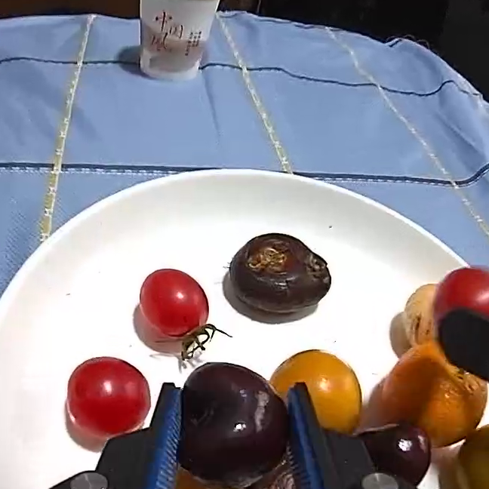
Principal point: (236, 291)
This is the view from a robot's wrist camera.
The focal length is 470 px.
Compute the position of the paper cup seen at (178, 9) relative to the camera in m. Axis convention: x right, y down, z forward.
[-0.042, -0.217, 0.320]

